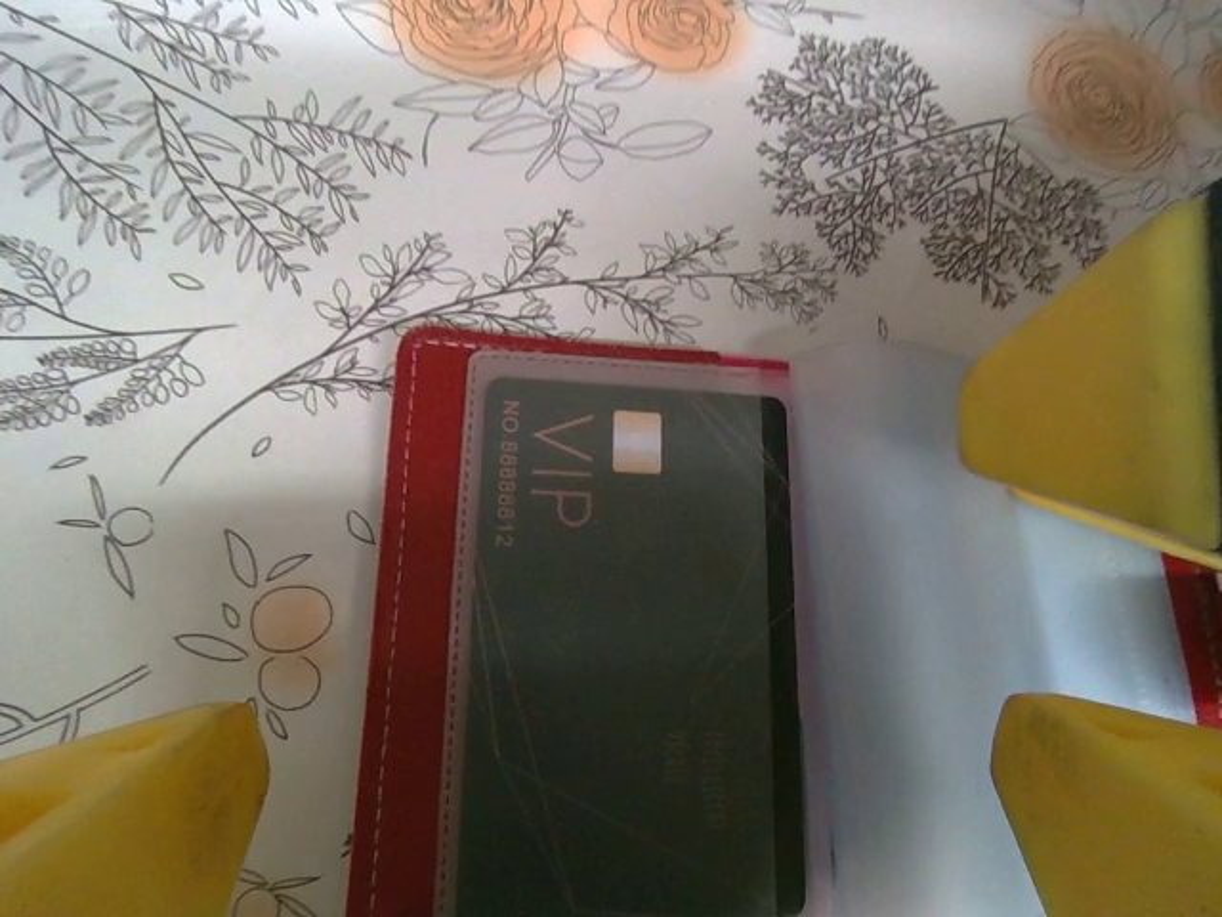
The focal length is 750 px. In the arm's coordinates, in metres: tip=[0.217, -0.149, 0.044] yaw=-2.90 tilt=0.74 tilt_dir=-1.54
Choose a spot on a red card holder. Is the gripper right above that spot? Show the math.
Red card holder: pixel (392, 879)
Where the gripper would land: (601, 718)
Gap right in the picture ≈ -0.031 m
Gap up in the picture ≈ -0.023 m
Picture right, in the arm's axes = (cos(yaw), sin(yaw)) = (cos(-2.90), sin(-2.90)) = (-0.971, -0.239)
Picture up, in the arm's axes = (-sin(yaw), cos(yaw)) = (0.239, -0.971)
Move = gap right × picture right + gap up × picture up = -0.031 × (-0.971, -0.239) + (-0.023) × (0.239, -0.971) = (0.025, 0.030) m
Goal = tip + move = (0.217, -0.149) + (0.025, 0.030) = (0.242, -0.119) m
Length of the move = √(0.025² + 0.030²) = 0.039 m
Lined up (within 0.02 m)? 0.039 ≥ 0.02, so no
